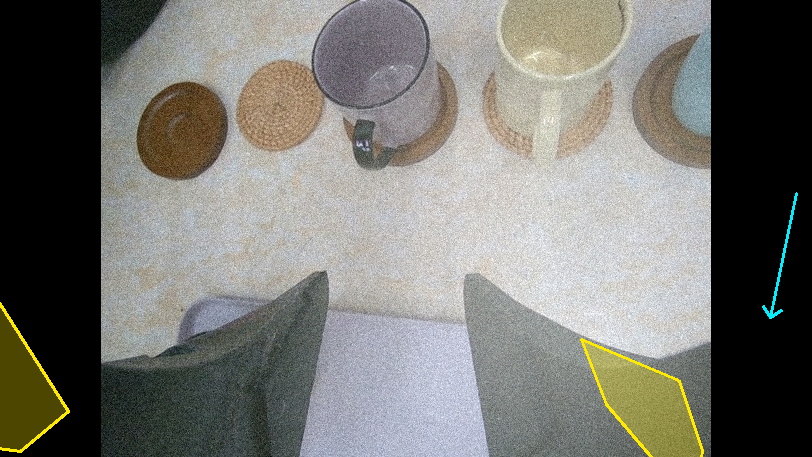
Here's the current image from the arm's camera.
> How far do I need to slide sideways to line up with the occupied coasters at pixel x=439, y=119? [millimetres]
35 mm right
